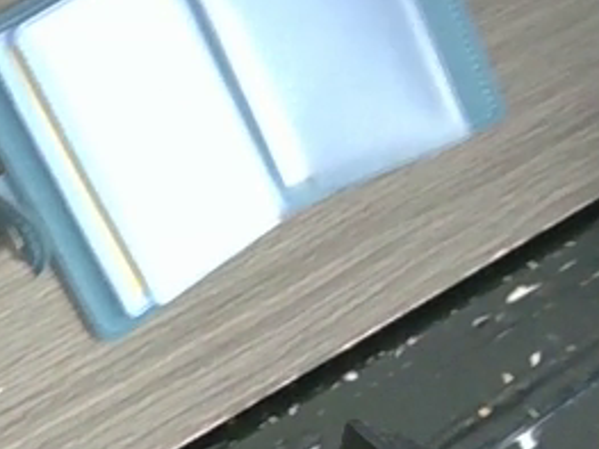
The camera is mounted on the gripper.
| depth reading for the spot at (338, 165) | 34 cm |
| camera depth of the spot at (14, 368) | 29 cm |
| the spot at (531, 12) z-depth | 42 cm |
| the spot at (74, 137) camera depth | 29 cm |
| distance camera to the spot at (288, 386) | 36 cm |
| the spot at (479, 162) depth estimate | 41 cm |
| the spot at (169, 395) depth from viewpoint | 32 cm |
